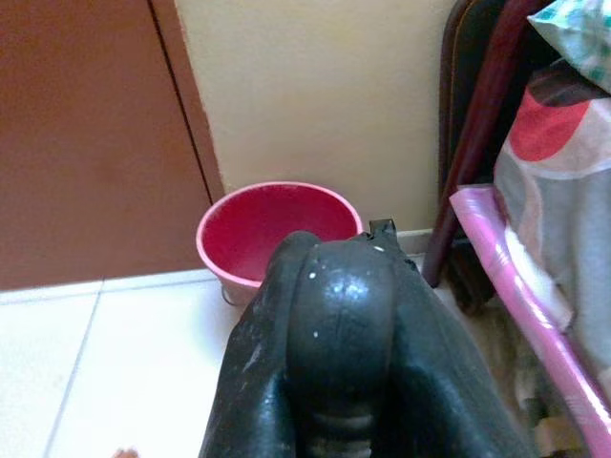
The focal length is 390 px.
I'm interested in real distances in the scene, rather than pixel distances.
The segment joining pixel (x=590, y=229) and pixel (x=538, y=64) has a length of 25 centimeters.
In camera coordinates, pixel (x=590, y=229) has a depth of 45 centimeters.
The camera sees pixel (x=262, y=72) at a depth of 66 centimeters.
The real-world distance between pixel (x=516, y=85) and pixel (x=203, y=73) is approximately 50 centimeters.
